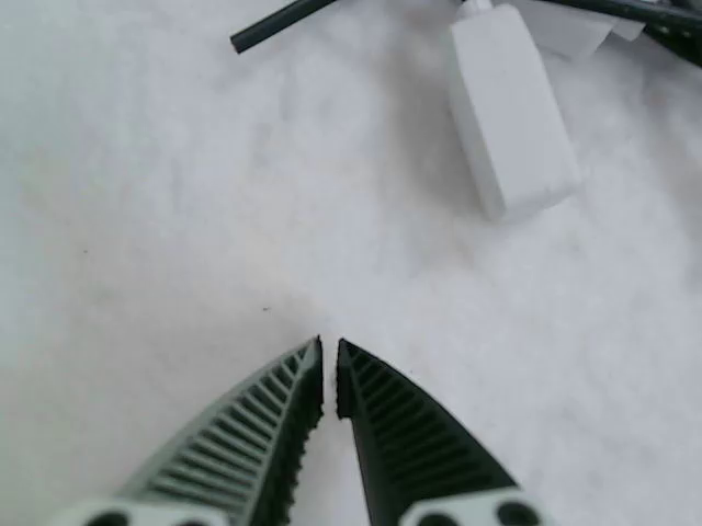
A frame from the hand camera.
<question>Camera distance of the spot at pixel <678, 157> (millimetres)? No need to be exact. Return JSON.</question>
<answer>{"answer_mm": 156}</answer>
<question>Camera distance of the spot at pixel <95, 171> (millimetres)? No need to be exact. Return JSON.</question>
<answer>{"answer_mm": 161}</answer>
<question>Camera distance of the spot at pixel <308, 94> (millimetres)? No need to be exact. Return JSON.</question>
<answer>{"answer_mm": 162}</answer>
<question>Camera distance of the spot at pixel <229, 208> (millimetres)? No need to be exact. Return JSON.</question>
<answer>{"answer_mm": 160}</answer>
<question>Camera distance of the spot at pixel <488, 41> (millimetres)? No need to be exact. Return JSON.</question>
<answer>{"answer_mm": 142}</answer>
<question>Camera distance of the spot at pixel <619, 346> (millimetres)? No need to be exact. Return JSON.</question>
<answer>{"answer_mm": 156}</answer>
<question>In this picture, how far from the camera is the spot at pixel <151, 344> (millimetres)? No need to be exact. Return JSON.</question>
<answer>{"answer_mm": 157}</answer>
